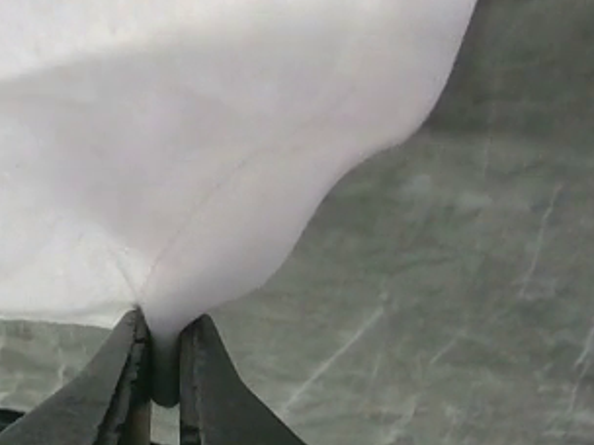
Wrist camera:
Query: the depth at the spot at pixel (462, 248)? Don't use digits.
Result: Twenty-two centimetres
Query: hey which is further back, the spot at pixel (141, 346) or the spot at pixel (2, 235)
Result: The spot at pixel (2, 235)
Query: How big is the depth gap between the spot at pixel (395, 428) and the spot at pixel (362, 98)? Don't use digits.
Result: Eight centimetres
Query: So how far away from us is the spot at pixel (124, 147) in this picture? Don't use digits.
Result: Nineteen centimetres
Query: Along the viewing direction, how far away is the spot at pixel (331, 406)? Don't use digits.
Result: Twenty-six centimetres
